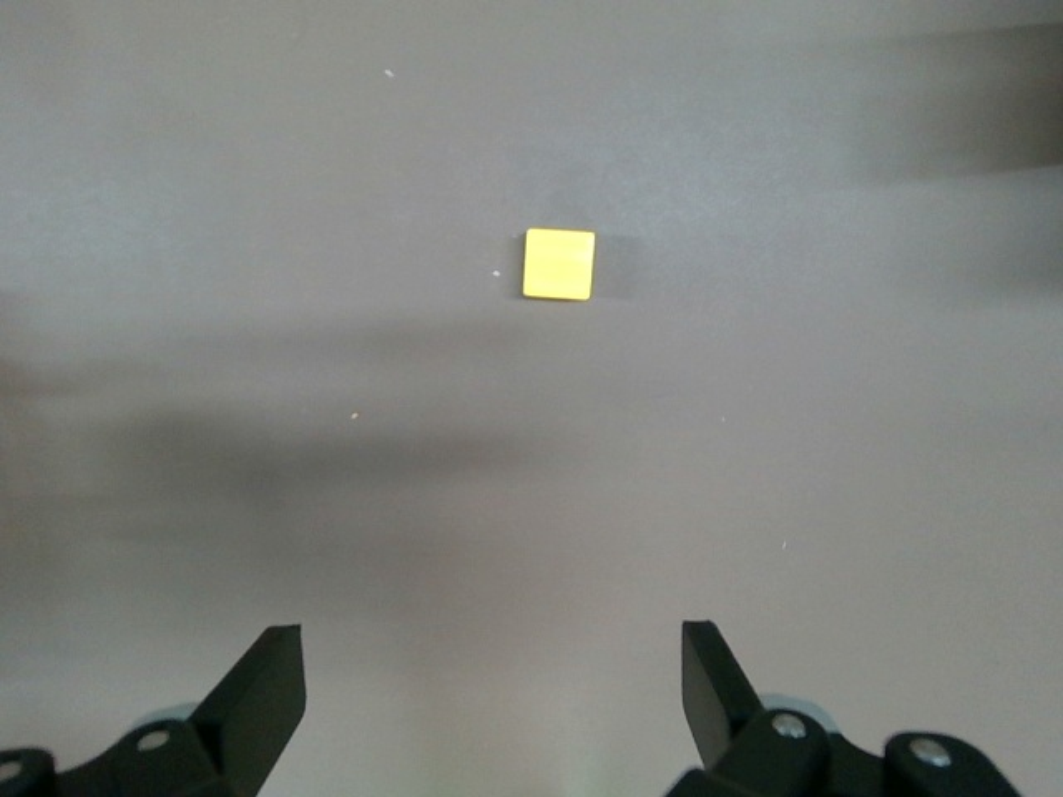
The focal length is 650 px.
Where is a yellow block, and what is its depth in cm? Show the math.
Position in the image: (558, 256)
Opposite edges: (556, 297), (561, 229)
Span in the image = √((561 - 556)² + (297 - 229)²) = 68 px
Physical span ≈ 4.9 cm
Depth = focal length × physical span / span in the image = 650 × 4.9 / 68 = 46.8 cm
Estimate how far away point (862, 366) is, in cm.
52.8
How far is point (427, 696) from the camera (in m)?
0.61
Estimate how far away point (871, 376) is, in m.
0.53
